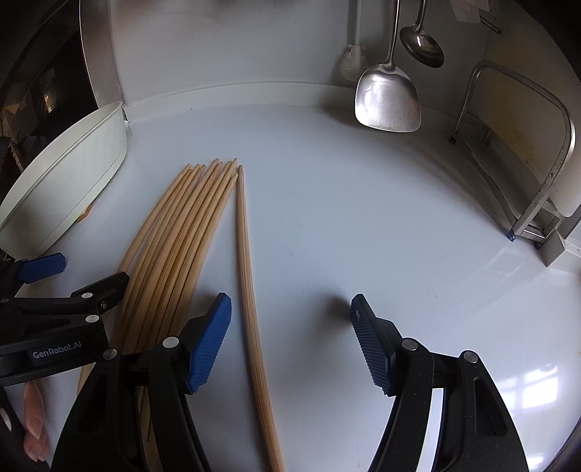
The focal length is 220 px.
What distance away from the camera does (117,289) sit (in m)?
0.110

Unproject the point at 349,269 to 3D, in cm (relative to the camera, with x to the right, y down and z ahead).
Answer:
(3.7, 1.4, 13.8)

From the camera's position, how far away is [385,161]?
0.214 meters

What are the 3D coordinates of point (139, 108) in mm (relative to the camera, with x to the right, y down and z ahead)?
(-325, -298, 326)

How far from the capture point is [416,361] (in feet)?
0.203

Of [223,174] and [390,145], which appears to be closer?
[223,174]

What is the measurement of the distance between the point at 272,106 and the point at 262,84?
1.78 inches

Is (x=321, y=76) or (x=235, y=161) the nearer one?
(x=235, y=161)

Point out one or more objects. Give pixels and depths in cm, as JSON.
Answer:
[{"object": "white counter", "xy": [363, 217], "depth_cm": 16.4}, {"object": "steel spatula", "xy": [387, 99], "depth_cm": 21.6}]

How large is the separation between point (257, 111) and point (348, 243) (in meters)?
0.268

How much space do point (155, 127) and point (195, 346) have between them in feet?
1.264

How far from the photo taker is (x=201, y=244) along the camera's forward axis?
0.143 metres

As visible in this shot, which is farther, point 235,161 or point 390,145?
point 390,145

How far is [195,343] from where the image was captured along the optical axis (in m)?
0.075

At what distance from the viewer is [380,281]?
0.133 m

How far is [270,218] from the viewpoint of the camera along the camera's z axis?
0.532 feet

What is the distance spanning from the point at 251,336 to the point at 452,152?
353 millimetres

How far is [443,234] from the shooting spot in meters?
0.156
